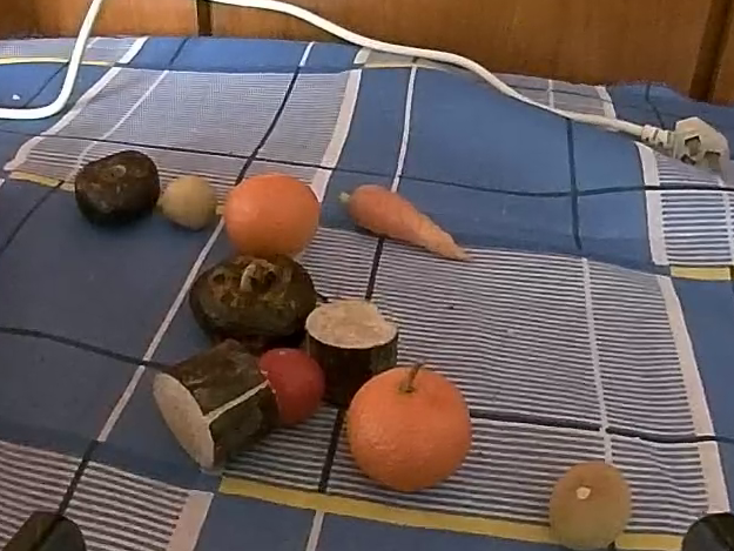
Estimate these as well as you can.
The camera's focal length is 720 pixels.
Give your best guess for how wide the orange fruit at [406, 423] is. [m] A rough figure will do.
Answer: 0.04 m
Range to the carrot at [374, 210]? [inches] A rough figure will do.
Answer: 13 in
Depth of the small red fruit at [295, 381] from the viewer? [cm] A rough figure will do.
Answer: 23 cm
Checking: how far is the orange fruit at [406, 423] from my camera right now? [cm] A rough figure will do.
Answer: 20 cm
